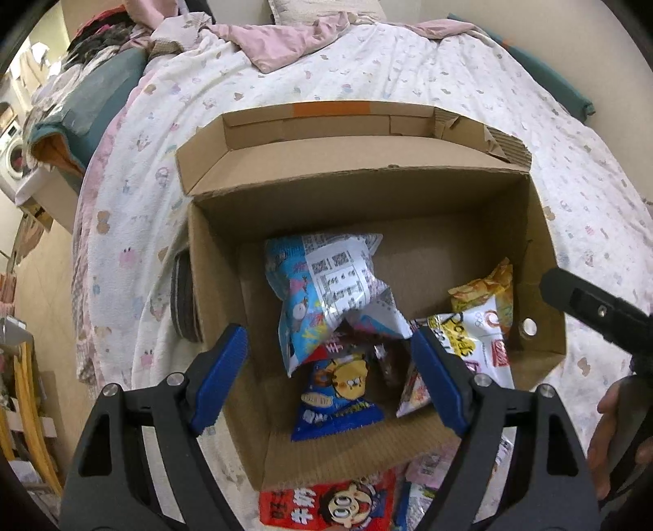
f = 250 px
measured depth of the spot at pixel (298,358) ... 0.144 metres
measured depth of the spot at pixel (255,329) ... 0.211 metres
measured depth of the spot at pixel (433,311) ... 0.234 metres
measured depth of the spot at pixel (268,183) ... 0.132 metres
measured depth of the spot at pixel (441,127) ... 0.284 metres
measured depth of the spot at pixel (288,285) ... 0.165 metres
